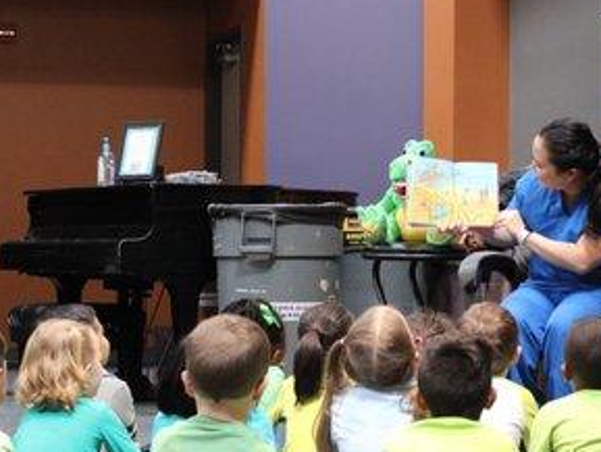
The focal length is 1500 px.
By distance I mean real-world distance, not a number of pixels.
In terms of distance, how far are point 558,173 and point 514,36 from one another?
3103mm

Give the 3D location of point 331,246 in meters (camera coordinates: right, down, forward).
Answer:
(0.13, 0.09, 6.44)

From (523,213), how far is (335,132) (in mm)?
3829

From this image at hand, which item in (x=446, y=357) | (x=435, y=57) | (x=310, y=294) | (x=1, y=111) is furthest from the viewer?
(x=1, y=111)

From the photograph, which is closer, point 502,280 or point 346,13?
point 502,280

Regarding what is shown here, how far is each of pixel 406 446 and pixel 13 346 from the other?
298 inches

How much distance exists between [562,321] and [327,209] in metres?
2.06

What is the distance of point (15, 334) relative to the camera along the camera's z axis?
21.7 ft

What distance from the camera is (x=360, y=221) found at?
22.1ft

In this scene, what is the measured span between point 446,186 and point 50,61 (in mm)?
5379

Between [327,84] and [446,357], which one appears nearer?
[446,357]

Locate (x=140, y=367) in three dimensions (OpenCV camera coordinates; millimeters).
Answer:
(-744, 659, 7059)

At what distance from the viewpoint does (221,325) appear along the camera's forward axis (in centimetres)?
289

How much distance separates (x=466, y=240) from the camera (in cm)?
549

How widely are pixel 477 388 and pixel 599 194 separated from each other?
2.10m

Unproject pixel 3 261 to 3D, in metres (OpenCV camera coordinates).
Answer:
(-1.39, 0.17, 7.13)

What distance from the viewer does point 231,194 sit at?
252 inches

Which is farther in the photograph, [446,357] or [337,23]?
[337,23]

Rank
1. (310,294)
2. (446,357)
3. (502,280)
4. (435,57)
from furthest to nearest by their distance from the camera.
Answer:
(435,57)
(310,294)
(502,280)
(446,357)

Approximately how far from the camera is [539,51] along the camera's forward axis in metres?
7.46

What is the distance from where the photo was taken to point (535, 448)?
3.32 meters

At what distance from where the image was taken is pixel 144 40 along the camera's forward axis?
1036 centimetres

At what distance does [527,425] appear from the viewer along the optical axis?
3.62m
